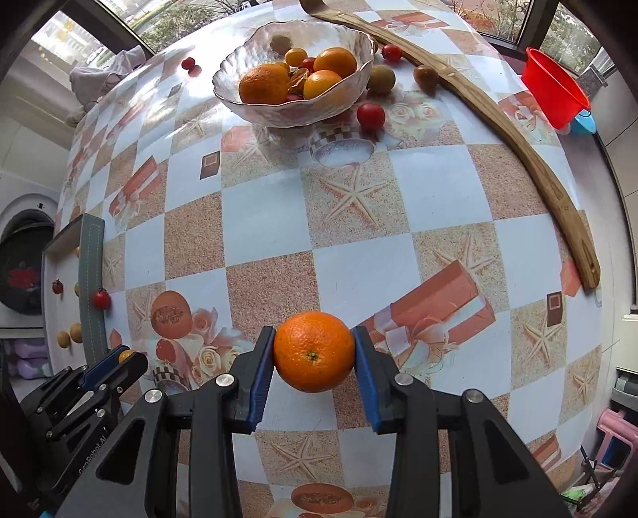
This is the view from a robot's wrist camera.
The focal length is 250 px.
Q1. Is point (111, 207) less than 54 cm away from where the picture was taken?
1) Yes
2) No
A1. 1) Yes

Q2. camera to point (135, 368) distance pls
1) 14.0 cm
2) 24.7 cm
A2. 1) 14.0 cm

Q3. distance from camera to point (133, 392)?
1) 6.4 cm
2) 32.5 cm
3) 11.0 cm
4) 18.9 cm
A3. 4) 18.9 cm

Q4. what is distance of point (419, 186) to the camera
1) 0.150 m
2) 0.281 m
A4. 1) 0.150 m

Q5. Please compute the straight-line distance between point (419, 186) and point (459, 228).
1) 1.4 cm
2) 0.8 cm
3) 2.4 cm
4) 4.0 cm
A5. 4) 4.0 cm

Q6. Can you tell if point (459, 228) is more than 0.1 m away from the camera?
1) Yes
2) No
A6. 1) Yes

